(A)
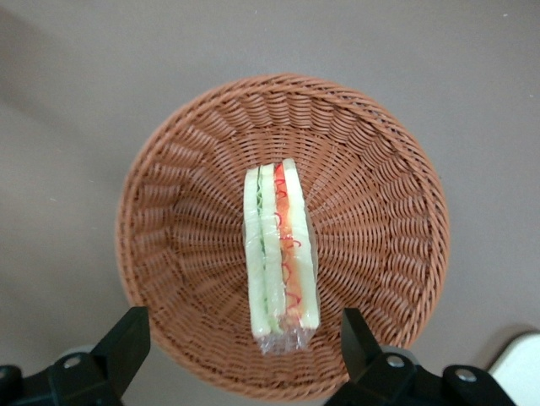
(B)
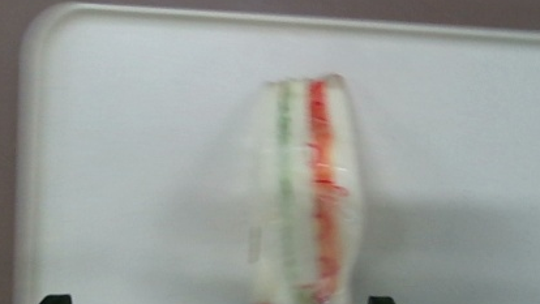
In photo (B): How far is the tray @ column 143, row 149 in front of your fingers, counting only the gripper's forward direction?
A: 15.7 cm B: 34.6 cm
A
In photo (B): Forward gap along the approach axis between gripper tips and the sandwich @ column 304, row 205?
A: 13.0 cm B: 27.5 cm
A
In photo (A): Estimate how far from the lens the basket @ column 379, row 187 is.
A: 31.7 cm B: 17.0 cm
A
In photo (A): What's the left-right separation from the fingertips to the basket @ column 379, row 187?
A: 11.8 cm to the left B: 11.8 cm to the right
B
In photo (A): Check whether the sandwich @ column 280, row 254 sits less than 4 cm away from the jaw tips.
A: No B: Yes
A
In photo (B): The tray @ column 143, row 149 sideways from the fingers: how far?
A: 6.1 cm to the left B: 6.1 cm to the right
A
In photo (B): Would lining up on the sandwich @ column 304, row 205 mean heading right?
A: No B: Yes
B
